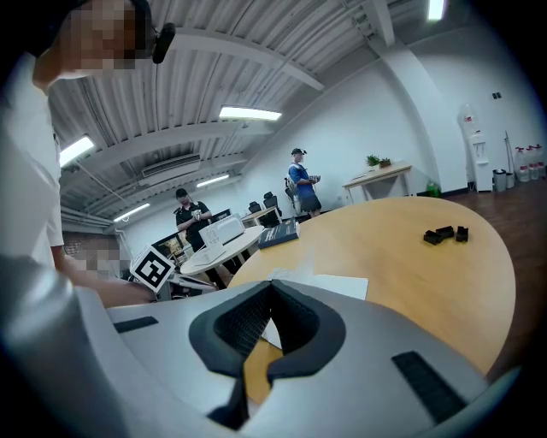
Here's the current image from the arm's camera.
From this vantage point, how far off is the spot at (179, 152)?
2.59 m
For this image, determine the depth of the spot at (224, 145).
3.42 m
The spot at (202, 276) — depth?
2.72 m
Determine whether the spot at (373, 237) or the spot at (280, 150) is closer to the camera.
The spot at (373, 237)
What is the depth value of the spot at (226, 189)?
5.06 m
